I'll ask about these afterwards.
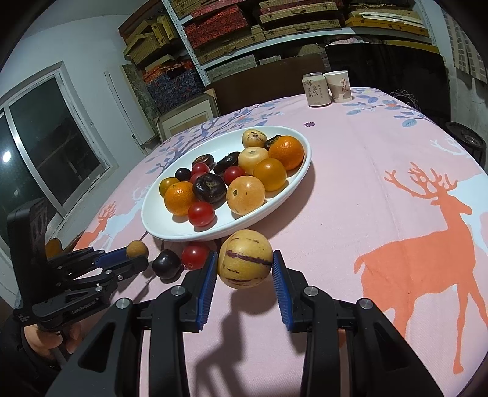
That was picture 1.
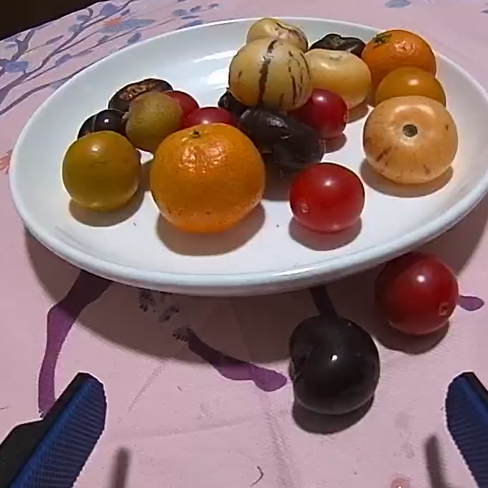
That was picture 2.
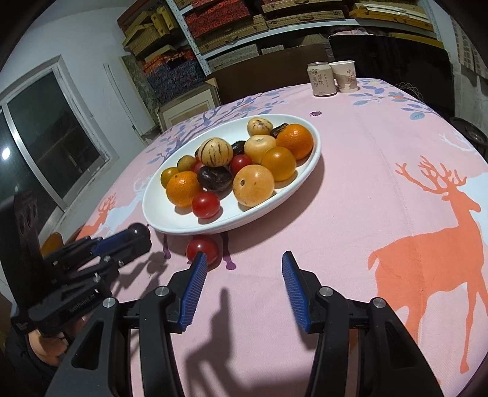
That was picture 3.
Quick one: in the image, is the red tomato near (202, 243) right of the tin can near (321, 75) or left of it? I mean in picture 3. Left.
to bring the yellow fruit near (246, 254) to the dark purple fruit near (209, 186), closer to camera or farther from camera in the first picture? Farther.
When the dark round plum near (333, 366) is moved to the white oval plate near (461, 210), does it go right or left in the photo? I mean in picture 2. Right.
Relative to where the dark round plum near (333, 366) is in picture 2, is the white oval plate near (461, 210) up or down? Up.
